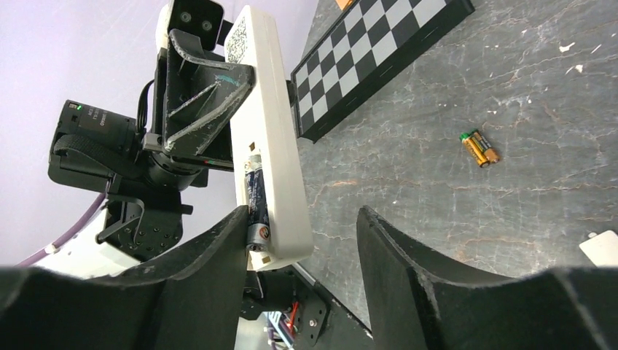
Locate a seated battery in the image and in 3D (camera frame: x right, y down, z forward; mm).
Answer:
(253,197), at (-25, 10, 150)

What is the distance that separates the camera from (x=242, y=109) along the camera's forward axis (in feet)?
0.561

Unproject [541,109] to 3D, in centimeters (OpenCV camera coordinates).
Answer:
(21.6, -6.2, 28.7)

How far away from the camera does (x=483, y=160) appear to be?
313 millimetres

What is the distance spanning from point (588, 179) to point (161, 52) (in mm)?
351

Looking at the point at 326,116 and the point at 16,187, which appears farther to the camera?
the point at 16,187

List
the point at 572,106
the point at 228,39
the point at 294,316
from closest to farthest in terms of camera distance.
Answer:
the point at 228,39 → the point at 572,106 → the point at 294,316

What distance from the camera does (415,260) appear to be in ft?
0.271

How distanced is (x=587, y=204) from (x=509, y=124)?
0.098 m

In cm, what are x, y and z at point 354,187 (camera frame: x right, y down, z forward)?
(7.0, 1.6, 46.9)

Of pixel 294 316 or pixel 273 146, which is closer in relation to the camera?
pixel 273 146

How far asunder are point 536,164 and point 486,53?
13.8 centimetres

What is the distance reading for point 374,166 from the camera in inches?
17.49

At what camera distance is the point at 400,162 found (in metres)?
0.408

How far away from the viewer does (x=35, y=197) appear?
571 millimetres

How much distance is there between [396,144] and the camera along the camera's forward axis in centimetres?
42.1

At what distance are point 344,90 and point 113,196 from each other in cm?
33.5

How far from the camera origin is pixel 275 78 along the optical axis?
167 millimetres
